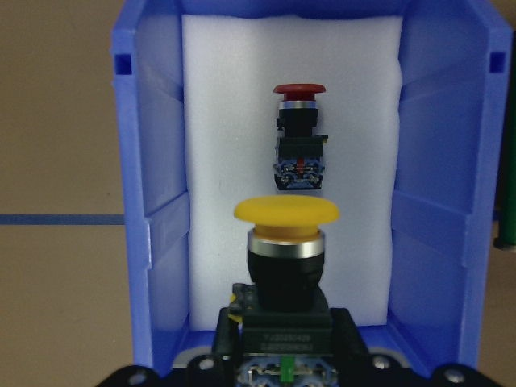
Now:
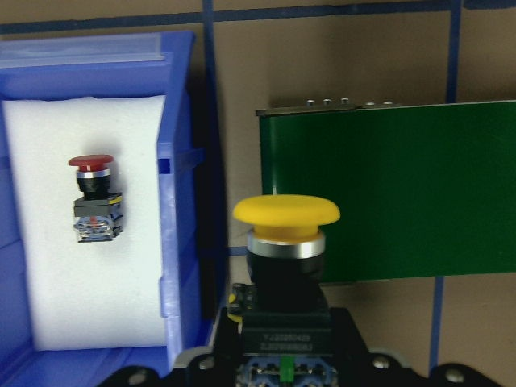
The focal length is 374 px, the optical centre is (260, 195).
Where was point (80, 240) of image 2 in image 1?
[281, 187]
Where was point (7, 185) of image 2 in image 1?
[181, 120]
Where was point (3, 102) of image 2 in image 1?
[183, 16]
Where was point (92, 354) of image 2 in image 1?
hidden
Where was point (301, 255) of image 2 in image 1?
moved
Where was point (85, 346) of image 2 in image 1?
hidden
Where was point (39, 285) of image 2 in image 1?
[203, 249]
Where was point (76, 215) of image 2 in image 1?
[280, 155]
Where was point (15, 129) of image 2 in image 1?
[195, 52]
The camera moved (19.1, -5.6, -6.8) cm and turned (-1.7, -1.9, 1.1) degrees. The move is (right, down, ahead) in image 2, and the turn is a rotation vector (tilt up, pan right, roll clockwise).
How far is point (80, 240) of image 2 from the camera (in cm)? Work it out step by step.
In image 1: (281, 187)
Lens distortion: small
Without the rotation = (281, 187) rotated by (1.7, 1.9, -1.1) degrees = (293, 175)
Shift in x = 293 - 80 = 213 px
Pixels from centre = 293 - 260 = 33 px
Depth = (focal length * move right - pixels from centre * move ahead) / shift = (374 * 19.1 - 33 * (-6.8)) / 213 = (7143.4 - (-224.4)) / 213 = 7367.8 / 213 = 34.6 cm
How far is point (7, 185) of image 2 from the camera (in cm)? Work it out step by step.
In image 1: (181, 120)
Lens distortion: small
Without the rotation = (181, 120) rotated by (1.7, 1.9, -1.1) degrees = (192, 110)
Shift in x = 192 - 7 = 185 px
Pixels from centre = 192 - 260 = -68 px
Depth = (focal length * move right - pixels from centre * move ahead) / shift = (374 * 19.1 - (-68) * (-6.8)) / 185 = (7143.4 - 462.4) / 185 = 6681 / 185 = 36.1 cm
